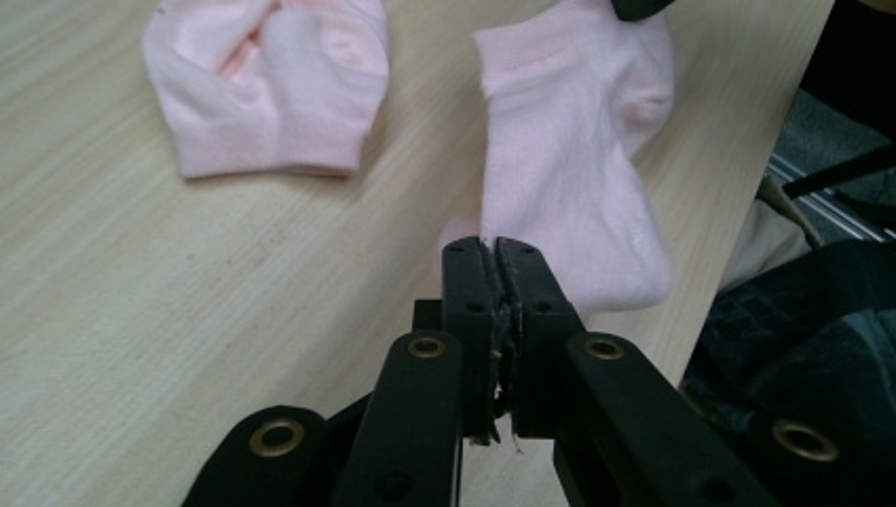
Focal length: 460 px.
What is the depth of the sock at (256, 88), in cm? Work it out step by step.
Real size ≈ 8.1 cm
Endpoints: (155, 88), (385, 88)
Apparent size = 385 - 155 = 230 px
Depth = focal length · real size / apparent size = 460 · 8.1 / 230 = 16.2 cm
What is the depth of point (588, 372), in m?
0.066
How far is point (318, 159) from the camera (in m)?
0.165
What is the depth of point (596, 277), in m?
0.122
